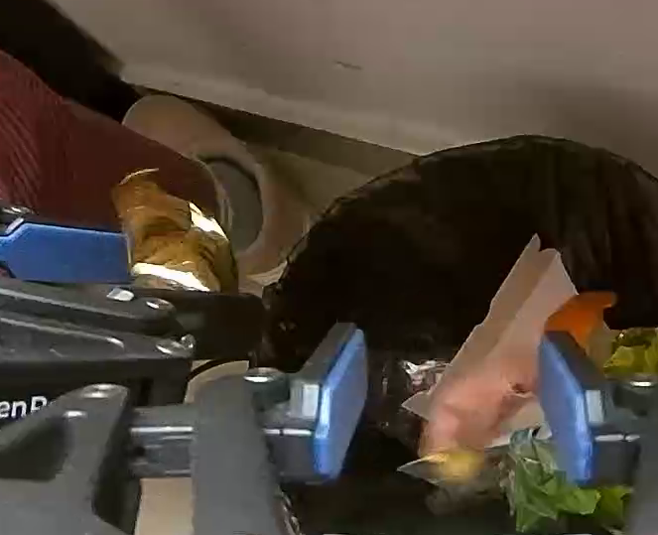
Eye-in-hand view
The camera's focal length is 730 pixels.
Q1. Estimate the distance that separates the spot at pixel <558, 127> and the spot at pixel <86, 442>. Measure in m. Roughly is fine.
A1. 0.44

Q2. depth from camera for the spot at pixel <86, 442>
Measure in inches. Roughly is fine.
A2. 3

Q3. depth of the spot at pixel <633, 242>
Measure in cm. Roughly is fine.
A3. 41

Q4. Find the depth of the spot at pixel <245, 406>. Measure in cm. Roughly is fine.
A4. 10

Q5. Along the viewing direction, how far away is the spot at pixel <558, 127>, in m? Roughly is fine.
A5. 0.47

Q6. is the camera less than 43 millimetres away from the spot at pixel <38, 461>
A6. no

